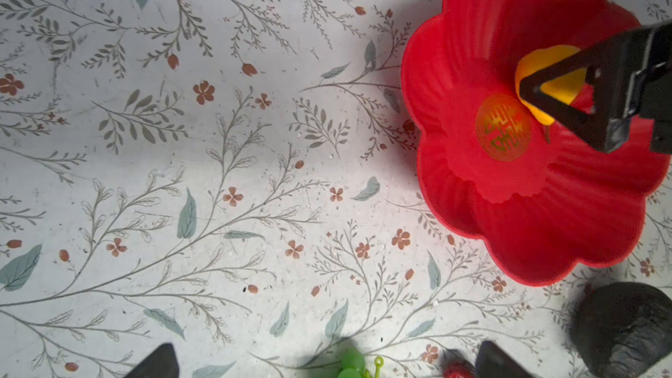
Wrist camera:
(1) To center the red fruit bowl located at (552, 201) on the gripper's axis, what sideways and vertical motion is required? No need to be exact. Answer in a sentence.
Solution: It's 22 centimeters right and 5 centimeters down in the gripper's frame.
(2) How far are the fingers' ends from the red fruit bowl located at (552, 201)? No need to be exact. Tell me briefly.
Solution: 29 centimeters, roughly.
